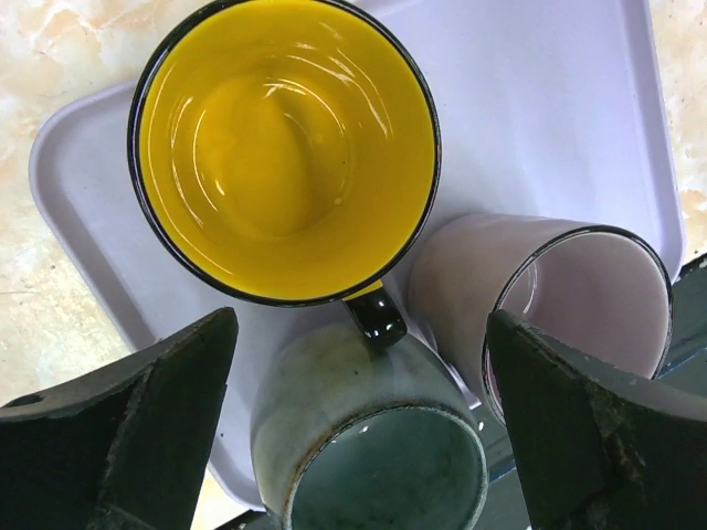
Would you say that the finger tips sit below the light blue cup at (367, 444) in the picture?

No.

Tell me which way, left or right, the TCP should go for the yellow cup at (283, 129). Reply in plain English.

My answer: left.

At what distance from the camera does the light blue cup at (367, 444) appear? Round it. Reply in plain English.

The camera is 23 cm from the light blue cup at (367, 444).

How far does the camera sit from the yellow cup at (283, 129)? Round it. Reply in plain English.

The yellow cup at (283, 129) sits about 19 cm away.

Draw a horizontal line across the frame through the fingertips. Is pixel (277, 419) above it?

No.

